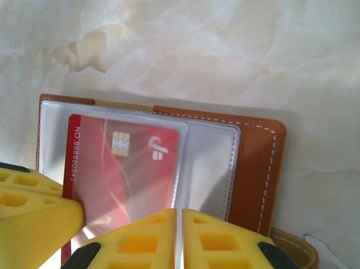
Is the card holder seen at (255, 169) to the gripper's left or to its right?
right

